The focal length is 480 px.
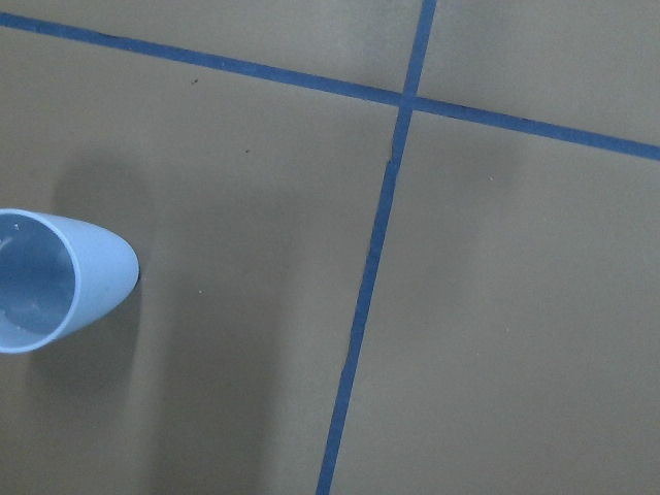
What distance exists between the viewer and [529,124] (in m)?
0.352

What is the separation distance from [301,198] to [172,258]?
4.26 inches

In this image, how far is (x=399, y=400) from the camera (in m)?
0.360

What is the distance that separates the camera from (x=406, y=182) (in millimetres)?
356

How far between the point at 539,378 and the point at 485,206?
0.135m

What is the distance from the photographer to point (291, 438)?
1.190ft

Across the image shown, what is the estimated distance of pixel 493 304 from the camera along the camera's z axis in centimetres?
35.6

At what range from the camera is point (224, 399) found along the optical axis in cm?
36.4

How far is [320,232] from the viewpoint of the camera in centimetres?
35.9

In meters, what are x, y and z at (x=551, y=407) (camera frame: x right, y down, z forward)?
(0.165, 0.121, 0.356)

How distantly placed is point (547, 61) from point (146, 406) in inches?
15.63

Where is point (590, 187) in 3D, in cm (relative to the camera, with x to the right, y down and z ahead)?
(19.1, -4.3, 35.2)

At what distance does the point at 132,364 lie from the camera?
366mm

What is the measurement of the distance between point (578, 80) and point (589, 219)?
0.102m

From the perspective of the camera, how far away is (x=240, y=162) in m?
0.359

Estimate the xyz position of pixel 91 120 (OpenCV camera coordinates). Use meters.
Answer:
(-0.182, -0.095, 0.361)

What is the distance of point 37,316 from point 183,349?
0.329ft
